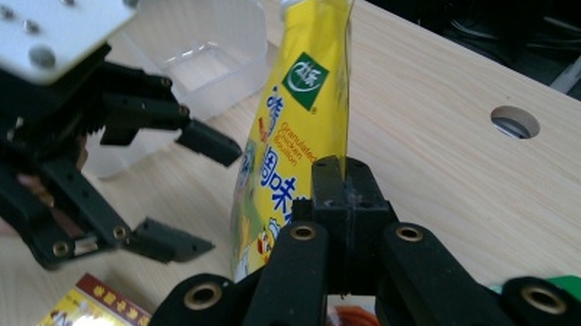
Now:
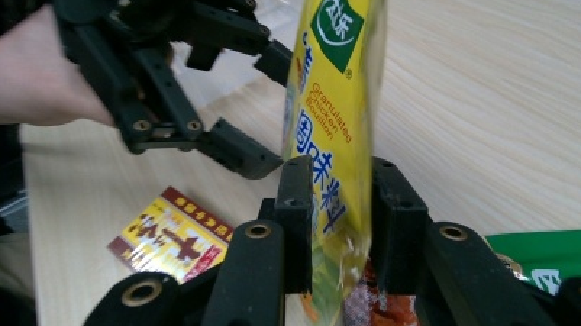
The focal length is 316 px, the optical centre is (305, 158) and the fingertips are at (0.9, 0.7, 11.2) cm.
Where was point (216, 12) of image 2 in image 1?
[129, 99]
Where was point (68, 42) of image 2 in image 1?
out of view
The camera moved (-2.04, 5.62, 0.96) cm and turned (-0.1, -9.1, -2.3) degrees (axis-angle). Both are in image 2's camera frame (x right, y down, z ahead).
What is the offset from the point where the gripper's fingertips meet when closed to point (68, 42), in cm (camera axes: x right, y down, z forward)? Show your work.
Match in image 1: out of view, so can't triangulate
Depth by eye ≈ 14.0 cm
Right of the camera = (x - centre x) * depth / focal length = (68 - 305) * 14.0 / 316 = -10.5 cm
Down from the camera = (y - centre y) * depth / focal length = (42 - 158) * 14.0 / 316 = -5.1 cm
From the fingertips = (right, down, depth) - fingertips = (-10.5, -5.1, 14.0) - (0.9, 0.7, 11.2) = (-11.4, -5.8, 2.8) cm
Is that point where the fingertips would close? no
